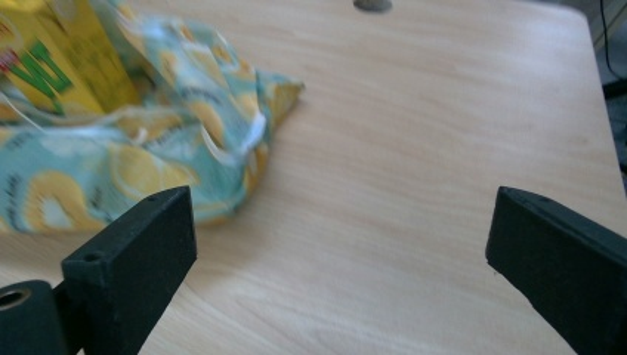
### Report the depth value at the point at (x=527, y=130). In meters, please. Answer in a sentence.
It's roughly 0.273 m from the lens.

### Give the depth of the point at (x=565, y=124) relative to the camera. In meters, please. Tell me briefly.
0.278 m or so.

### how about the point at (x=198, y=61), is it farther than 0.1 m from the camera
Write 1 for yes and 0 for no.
1

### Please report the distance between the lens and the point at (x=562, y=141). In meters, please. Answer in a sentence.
It's roughly 0.266 m from the lens.

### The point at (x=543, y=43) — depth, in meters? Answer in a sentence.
Its depth is about 0.355 m.

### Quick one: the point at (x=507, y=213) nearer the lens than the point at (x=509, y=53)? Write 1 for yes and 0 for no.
1

